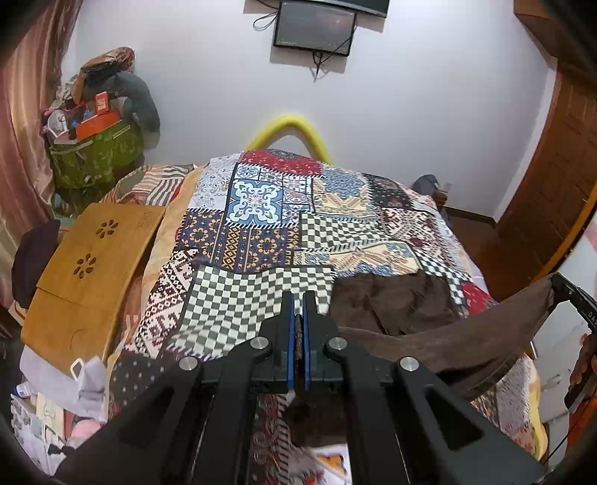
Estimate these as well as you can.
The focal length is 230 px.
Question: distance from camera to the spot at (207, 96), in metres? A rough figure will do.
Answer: Roughly 1.06 metres from the viewpoint.

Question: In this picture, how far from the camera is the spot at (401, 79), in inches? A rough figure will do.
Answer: The camera is 40 inches from the spot at (401, 79).

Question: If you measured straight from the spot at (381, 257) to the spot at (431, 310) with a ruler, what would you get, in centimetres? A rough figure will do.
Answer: About 15 centimetres.

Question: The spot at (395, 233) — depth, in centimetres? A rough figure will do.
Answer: It's about 56 centimetres away.

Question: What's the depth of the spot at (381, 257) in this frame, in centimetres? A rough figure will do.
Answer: The spot at (381, 257) sits about 43 centimetres away.

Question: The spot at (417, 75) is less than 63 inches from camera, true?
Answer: Yep.

